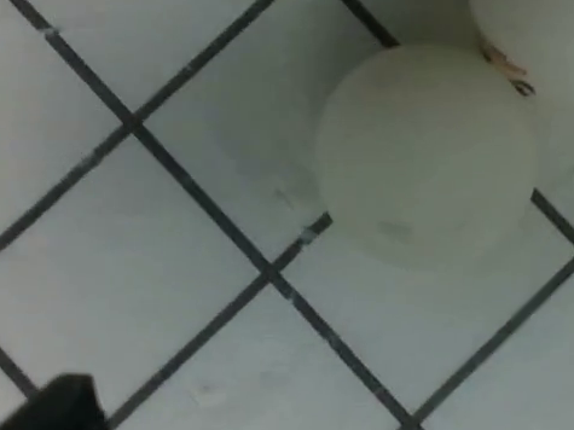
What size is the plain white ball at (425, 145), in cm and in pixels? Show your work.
Actual span: about 3.8 cm
Edges: (425, 46), (425, 268)
Span in pixels = 268 - 46 = 222 px
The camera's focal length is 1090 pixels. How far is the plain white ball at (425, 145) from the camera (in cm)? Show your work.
Depth = focal length * actual span / span in pixels = 1090 * 3.8 / 222 = 18.7 cm
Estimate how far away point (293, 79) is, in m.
0.214
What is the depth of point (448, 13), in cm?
21.7
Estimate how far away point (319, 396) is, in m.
0.208
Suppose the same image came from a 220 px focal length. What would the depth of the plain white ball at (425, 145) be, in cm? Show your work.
Depth = focal length * actual span / span in pixels = 220 * 3.8 / 222 = 3.8 cm
